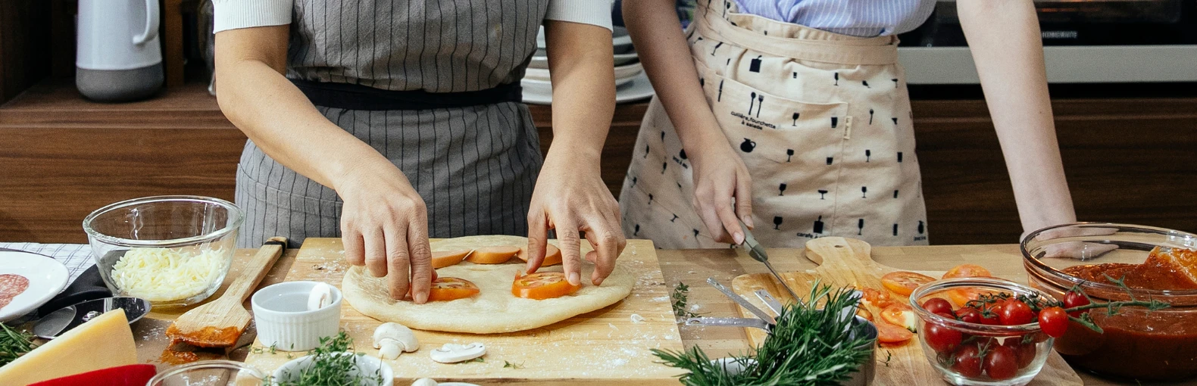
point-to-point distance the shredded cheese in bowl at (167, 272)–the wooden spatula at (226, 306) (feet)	0.3
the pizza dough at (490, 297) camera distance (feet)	4.7
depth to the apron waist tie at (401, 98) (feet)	5.4
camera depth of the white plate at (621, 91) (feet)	8.0
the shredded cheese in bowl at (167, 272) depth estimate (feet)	4.6
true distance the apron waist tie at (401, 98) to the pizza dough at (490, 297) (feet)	1.1
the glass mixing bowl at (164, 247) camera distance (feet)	4.7
